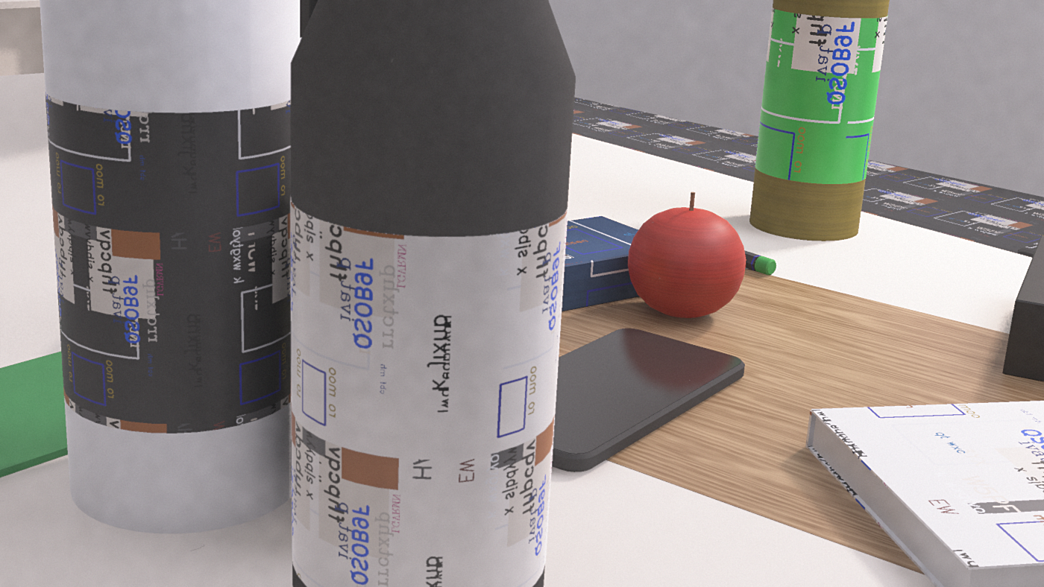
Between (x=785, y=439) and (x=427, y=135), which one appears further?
(x=785, y=439)

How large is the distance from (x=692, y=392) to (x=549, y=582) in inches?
6.87

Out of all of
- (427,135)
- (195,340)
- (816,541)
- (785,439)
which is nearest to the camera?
(427,135)

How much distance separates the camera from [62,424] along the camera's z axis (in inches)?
22.19

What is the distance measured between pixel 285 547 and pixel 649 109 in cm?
470.1

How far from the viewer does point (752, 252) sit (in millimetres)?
877

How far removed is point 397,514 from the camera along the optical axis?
0.358m

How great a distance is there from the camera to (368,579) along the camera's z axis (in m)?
0.366

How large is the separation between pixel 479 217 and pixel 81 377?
0.211 metres

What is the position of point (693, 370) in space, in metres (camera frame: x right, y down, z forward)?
(0.083, 0.037, 0.645)

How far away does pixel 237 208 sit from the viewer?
459 mm

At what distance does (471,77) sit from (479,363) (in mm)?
74

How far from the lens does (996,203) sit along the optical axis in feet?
13.030

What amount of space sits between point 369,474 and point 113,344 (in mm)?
153

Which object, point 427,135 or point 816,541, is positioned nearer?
point 427,135

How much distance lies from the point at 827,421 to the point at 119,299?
0.294 metres

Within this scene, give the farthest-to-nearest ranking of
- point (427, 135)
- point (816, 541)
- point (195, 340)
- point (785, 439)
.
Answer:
point (785, 439), point (816, 541), point (195, 340), point (427, 135)

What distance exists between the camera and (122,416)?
47.4 cm

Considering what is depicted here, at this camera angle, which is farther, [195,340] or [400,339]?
[195,340]

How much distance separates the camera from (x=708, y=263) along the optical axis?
71.1cm

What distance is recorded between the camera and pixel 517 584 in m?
0.381

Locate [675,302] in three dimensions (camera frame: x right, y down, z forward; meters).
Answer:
(0.082, 0.005, 0.720)

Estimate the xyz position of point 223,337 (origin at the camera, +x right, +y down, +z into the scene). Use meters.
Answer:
(-0.105, 0.016, 0.470)
